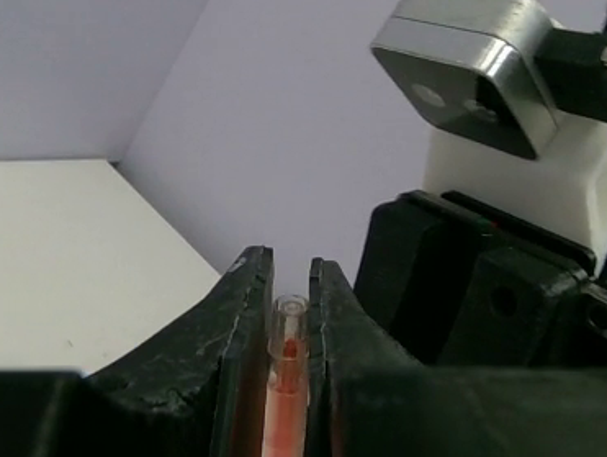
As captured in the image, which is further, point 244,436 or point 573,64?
point 573,64

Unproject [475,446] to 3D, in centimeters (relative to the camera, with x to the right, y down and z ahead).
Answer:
(0.9, 1.1, 3.2)

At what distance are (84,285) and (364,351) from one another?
0.67 m

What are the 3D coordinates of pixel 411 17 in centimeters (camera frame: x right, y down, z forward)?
(2.7, -5.3, 15.8)

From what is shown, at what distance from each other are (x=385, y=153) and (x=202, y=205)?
305 millimetres

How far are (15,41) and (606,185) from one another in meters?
0.73

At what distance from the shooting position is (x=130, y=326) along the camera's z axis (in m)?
0.70

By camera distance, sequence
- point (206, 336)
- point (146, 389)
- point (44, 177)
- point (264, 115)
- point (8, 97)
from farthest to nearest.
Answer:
point (264, 115), point (44, 177), point (8, 97), point (206, 336), point (146, 389)

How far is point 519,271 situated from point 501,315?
0.039 feet

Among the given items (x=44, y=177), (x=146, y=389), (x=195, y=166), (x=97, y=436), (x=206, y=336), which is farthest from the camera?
(x=195, y=166)

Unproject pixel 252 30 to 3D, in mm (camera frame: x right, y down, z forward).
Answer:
(-71, -279, 895)

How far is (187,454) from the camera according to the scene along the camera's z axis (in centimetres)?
6.2

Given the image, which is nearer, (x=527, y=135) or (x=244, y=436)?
(x=244, y=436)

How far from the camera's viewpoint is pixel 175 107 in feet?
3.20

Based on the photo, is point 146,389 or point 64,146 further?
point 64,146

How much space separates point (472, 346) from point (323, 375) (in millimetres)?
91

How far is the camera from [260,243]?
3.045ft

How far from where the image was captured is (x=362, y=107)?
83.0 centimetres

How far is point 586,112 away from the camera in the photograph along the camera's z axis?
5.91 inches

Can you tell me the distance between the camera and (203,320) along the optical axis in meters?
0.10

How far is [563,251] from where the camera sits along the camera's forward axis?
0.16 metres

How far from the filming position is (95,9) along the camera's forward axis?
776 millimetres

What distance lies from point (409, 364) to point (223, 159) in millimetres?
874
